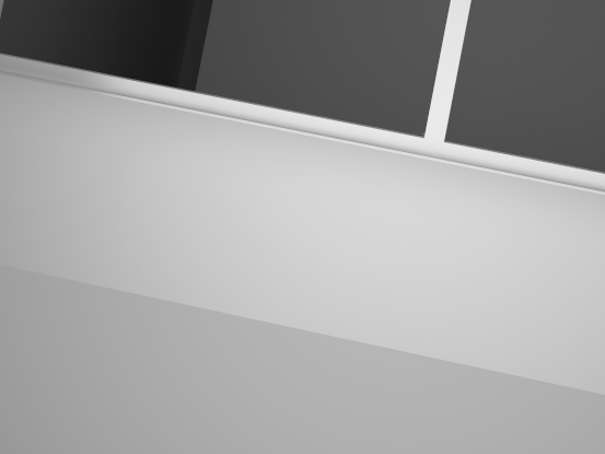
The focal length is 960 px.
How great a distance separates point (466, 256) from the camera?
4.16m

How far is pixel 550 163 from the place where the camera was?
3.73 meters

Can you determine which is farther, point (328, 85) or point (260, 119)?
point (328, 85)

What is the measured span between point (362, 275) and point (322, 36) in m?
5.62

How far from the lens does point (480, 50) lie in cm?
922

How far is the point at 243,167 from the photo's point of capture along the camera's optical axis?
4.27 metres

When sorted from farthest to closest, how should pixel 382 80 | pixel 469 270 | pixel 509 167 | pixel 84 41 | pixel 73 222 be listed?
pixel 84 41 → pixel 382 80 → pixel 73 222 → pixel 469 270 → pixel 509 167

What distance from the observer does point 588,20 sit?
8997 millimetres

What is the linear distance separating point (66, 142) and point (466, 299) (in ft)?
6.19

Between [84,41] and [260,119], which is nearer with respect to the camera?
[260,119]

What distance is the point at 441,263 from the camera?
418cm

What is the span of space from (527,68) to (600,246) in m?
5.44

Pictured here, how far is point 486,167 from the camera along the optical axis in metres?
3.68

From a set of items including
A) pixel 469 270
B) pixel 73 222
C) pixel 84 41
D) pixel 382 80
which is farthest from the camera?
pixel 84 41

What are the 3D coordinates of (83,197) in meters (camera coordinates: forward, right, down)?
(4.41, -0.96, -0.14)

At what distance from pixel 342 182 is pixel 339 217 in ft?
0.50

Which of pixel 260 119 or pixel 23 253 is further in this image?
pixel 23 253

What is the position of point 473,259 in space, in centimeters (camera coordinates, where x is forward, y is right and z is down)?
(416, 73, 14)

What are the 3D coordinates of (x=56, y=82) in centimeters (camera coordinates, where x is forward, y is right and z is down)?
(392, -98, -58)

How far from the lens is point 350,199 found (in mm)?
4212

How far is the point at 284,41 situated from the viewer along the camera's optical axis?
9.54 meters

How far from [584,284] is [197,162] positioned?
5.74 feet

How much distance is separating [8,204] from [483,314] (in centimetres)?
214
